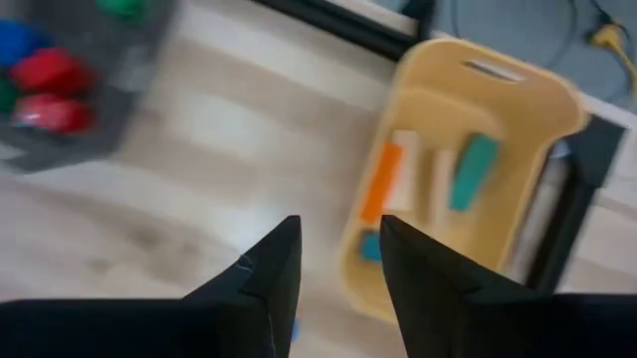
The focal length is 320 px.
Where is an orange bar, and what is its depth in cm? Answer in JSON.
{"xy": [392, 149], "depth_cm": 29.8}
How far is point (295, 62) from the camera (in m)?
0.303
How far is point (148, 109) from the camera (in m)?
0.296
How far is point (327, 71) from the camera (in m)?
0.305
